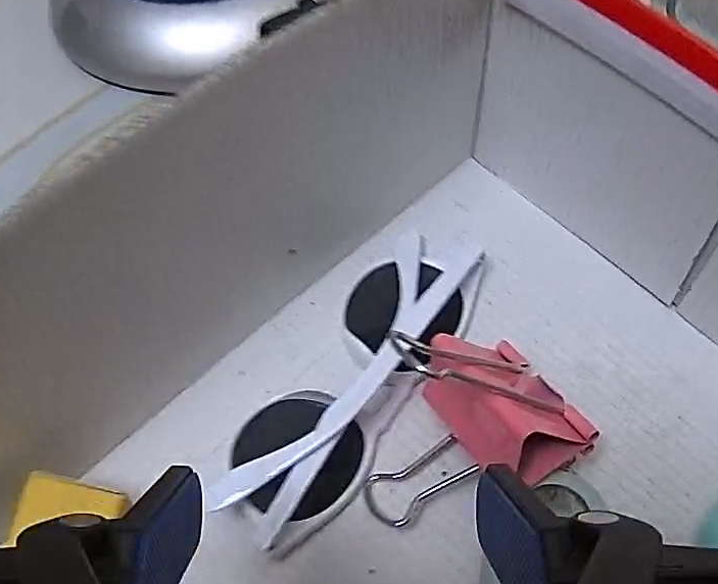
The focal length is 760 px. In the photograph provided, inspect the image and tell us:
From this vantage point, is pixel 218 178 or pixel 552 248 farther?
pixel 552 248

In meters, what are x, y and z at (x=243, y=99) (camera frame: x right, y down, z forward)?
(-0.029, -0.049, 0.191)

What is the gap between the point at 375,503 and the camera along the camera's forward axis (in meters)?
0.233

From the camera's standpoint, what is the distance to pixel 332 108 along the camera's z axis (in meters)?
0.220

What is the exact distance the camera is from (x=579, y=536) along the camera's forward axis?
9.9 centimetres

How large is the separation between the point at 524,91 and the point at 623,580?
0.686 ft

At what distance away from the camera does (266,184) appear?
219 millimetres

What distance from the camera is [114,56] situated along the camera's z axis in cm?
33.1

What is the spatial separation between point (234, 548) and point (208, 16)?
22.7 cm

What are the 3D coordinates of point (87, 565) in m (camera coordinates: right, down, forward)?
(-0.034, 0.034, 0.087)

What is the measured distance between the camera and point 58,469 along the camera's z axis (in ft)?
0.729

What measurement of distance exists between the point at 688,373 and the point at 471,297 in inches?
3.34

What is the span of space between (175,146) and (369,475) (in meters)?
0.120

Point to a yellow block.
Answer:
[62, 503]

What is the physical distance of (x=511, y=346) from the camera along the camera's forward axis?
0.865 feet

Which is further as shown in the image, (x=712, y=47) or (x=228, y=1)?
(x=228, y=1)

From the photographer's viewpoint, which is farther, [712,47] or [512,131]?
[512,131]

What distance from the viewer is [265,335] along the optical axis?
0.868 ft
